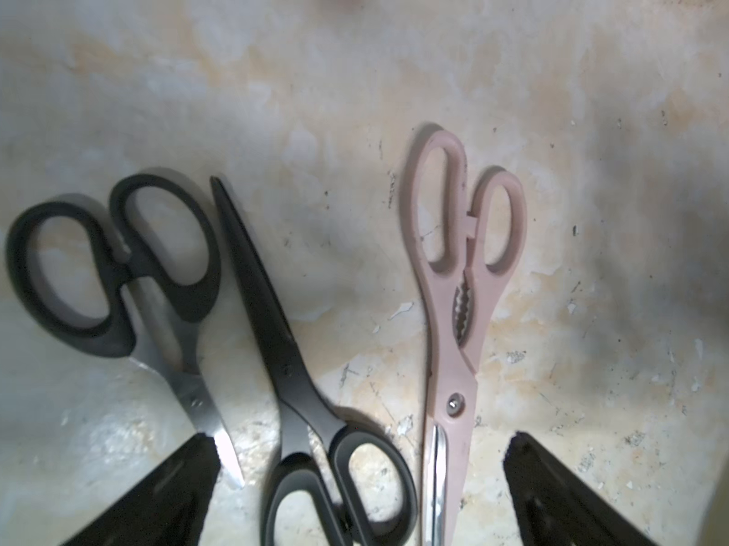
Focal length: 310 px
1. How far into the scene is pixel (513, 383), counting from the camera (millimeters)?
About 176mm
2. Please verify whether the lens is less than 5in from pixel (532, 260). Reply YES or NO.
NO
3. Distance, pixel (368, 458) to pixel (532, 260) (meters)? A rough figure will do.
About 0.14m
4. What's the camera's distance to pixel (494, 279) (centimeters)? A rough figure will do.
About 16cm
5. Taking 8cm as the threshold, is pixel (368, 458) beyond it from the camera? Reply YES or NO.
YES
